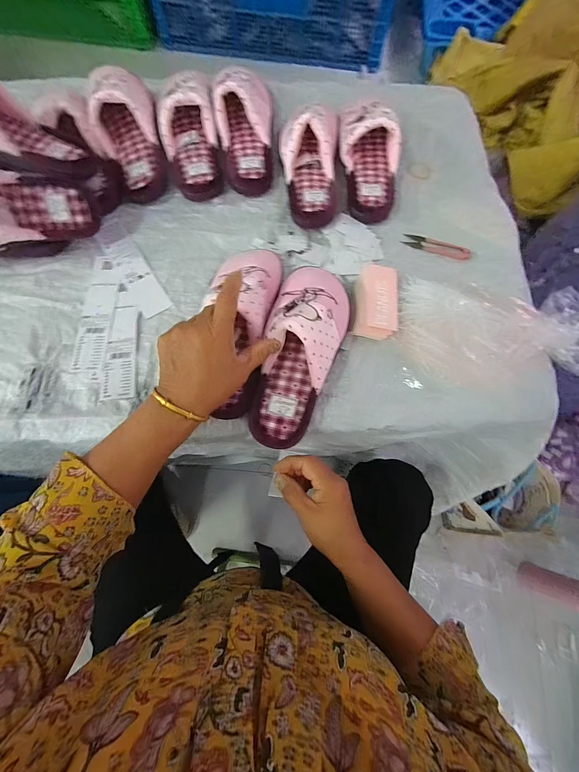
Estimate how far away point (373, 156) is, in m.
0.446
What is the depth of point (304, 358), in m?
0.333
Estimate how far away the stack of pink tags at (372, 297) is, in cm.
42.9
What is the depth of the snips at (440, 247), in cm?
47.1
